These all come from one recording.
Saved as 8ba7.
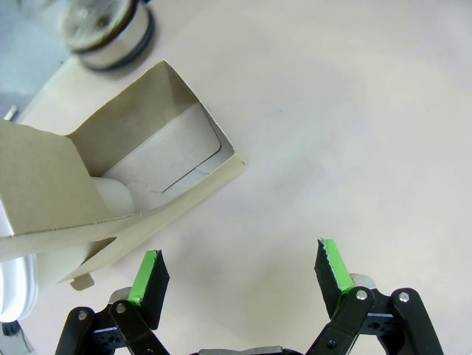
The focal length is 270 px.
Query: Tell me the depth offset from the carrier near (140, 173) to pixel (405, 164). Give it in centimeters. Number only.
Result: -4
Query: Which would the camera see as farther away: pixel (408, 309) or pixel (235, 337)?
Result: pixel (235, 337)
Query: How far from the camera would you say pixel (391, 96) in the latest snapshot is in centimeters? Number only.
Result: 23
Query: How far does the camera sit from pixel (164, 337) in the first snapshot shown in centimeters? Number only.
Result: 24
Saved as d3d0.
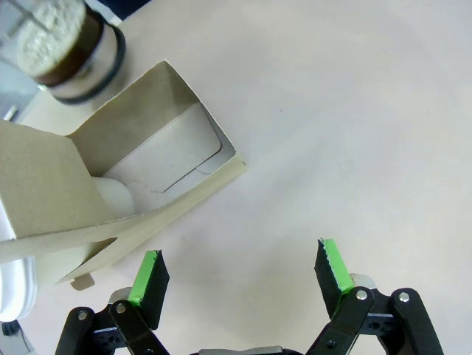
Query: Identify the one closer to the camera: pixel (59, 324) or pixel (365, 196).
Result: pixel (365, 196)
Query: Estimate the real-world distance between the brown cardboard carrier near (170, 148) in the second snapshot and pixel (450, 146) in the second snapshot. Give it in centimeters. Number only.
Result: 29
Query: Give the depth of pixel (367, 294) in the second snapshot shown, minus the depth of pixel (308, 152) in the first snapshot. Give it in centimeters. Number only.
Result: -15
